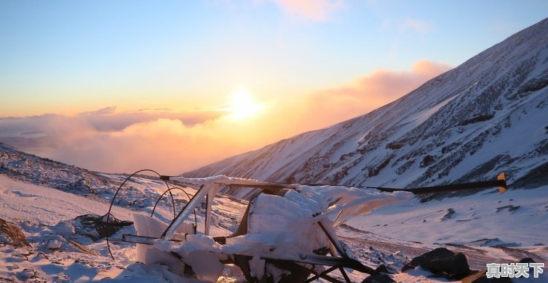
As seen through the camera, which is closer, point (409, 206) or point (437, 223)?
point (437, 223)

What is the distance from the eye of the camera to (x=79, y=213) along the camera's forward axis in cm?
1362

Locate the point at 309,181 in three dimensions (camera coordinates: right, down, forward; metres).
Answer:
(6.25, 7.04, 77.06)

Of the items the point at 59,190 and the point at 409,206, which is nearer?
the point at 59,190

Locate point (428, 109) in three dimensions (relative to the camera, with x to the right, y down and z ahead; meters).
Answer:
(28.23, -5.88, 79.50)

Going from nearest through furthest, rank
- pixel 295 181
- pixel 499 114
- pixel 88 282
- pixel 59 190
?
pixel 88 282, pixel 59 190, pixel 499 114, pixel 295 181

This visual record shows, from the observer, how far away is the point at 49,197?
1470cm

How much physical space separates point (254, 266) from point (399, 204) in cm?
4015

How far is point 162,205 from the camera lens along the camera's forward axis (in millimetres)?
19062

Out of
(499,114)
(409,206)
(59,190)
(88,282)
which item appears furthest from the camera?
(499,114)

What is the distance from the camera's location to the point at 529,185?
119 feet

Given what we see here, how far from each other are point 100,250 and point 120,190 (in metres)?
11.6

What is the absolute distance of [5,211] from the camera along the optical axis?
420 inches

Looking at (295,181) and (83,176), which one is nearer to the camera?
(83,176)

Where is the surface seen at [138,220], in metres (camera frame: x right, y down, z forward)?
(-2.99, 1.73, 9.57)

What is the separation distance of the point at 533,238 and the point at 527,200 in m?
8.21

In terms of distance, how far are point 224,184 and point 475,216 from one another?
29.4 meters

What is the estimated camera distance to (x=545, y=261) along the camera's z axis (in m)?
19.3

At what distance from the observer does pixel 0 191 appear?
13.2 meters

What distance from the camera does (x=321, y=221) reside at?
7629 millimetres

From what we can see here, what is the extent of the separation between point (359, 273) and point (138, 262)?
20.5ft

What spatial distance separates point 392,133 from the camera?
241 ft

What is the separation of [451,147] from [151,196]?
42.9 m
